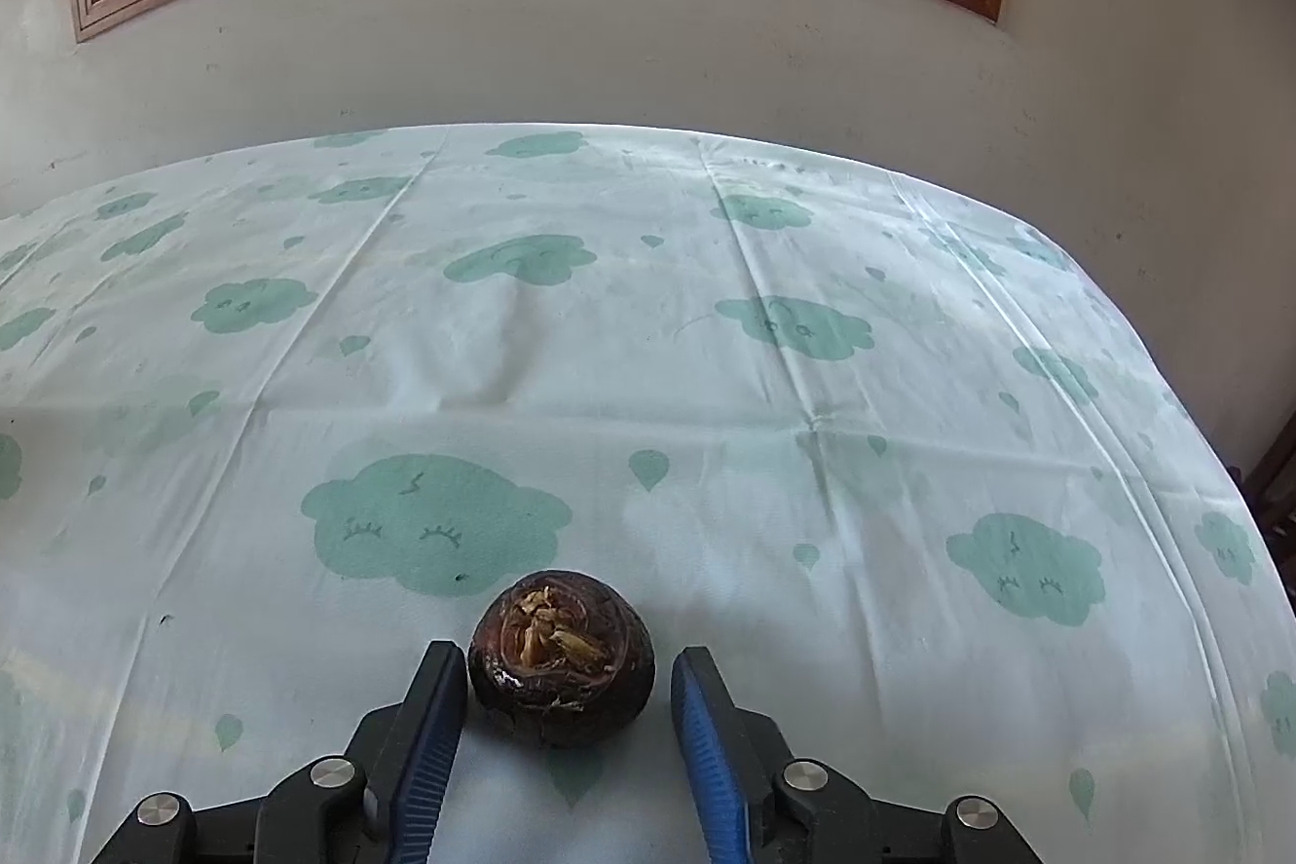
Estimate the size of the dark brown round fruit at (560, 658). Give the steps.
Actual span: about 3.5 cm
Endpoints: (468, 658), (652, 658)
Apparent span = 652 - 468 = 184 px
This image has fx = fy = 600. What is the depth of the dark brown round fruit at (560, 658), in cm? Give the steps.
Distance from the camera = focal length * actual span / apparent span = 600 * 3.5 / 184 = 11.4 cm
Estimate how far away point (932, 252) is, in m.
0.291
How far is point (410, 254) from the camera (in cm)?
24.9
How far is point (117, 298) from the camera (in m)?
0.241
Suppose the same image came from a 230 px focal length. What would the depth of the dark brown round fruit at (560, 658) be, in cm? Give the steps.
Distance from the camera = focal length * actual span / apparent span = 230 * 3.5 / 184 = 4.4 cm
